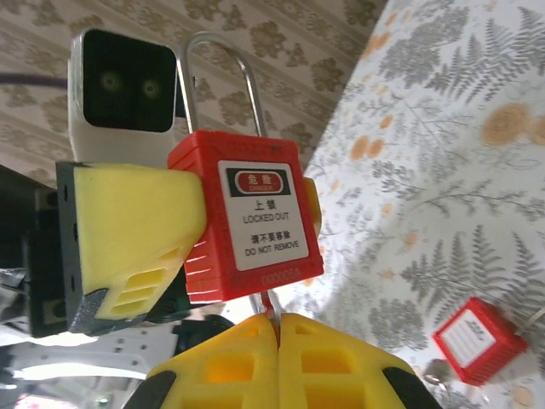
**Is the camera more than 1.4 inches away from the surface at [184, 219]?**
Yes

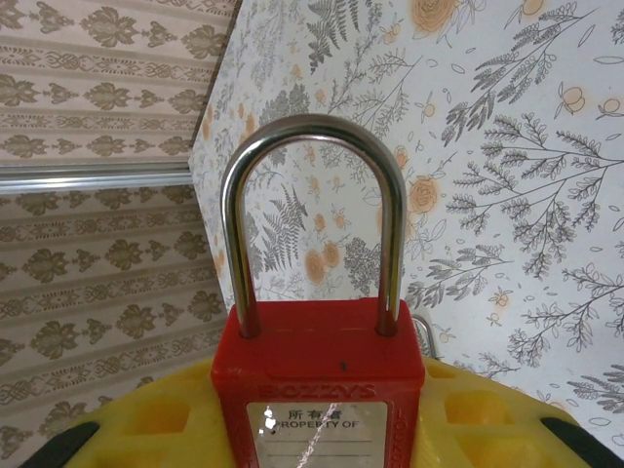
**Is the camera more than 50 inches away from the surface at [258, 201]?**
No

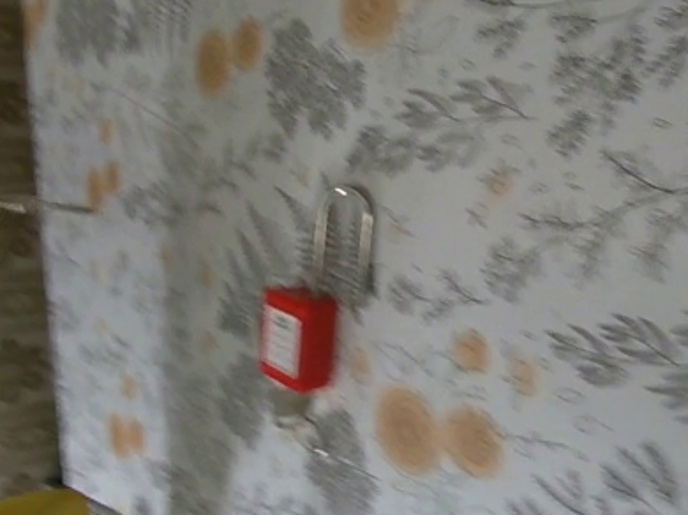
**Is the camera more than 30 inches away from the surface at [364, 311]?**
No

